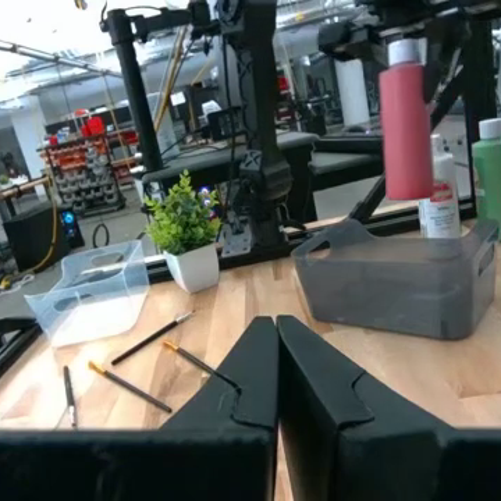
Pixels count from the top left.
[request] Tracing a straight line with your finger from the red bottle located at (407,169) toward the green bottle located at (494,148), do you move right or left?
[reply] right
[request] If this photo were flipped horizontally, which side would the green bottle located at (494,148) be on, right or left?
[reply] left
